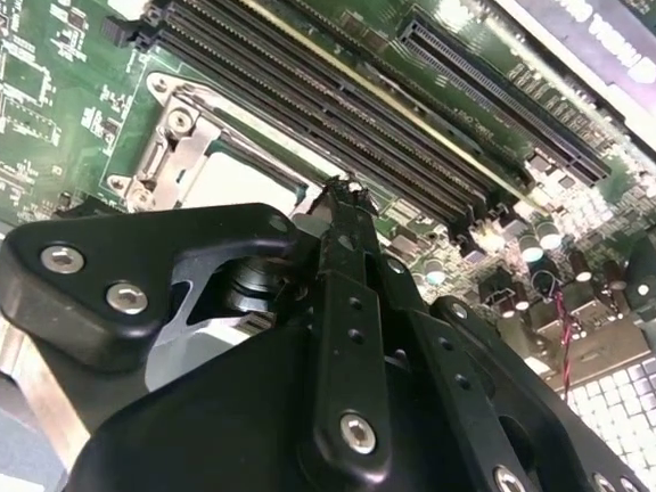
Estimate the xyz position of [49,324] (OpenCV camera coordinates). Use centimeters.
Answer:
(-4.2, 1.2, 6.6)

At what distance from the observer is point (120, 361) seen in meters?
0.07

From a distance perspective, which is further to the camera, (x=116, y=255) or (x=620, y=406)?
(x=620, y=406)

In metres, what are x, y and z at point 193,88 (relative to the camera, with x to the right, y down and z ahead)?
(-0.048, -0.056, 0.157)

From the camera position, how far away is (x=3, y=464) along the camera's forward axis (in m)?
0.17

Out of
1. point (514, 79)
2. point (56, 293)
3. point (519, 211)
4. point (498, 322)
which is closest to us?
point (56, 293)

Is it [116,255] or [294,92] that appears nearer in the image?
[116,255]

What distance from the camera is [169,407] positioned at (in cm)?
6.1

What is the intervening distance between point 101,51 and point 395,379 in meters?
0.15

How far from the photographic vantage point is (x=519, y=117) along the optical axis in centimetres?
14.8

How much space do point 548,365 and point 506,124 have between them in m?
0.12

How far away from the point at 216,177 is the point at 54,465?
134mm

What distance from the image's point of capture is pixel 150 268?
7.7 centimetres

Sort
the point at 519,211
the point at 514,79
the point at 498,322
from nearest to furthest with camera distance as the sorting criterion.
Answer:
the point at 514,79, the point at 519,211, the point at 498,322

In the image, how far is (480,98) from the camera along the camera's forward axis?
0.14 m

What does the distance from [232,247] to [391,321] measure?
0.04 m

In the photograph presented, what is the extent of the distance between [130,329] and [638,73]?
0.09m

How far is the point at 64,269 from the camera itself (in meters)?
0.07

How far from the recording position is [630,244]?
192 mm

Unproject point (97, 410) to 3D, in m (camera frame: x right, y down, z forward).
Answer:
(-0.033, 0.023, 0.063)

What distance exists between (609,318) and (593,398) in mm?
35

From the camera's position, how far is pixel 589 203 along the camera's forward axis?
17.9 centimetres

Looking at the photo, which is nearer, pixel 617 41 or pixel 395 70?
pixel 617 41
